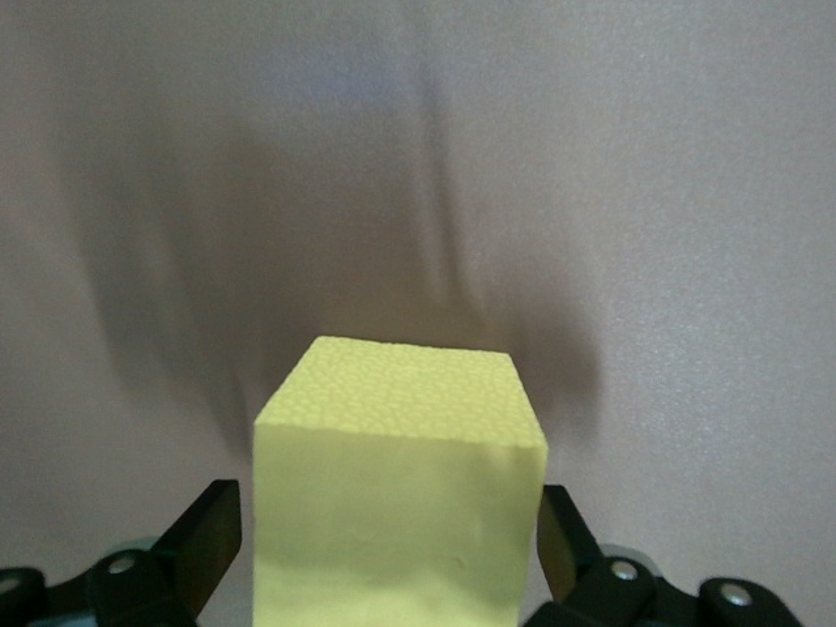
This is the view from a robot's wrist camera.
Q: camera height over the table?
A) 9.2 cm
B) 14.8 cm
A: B)
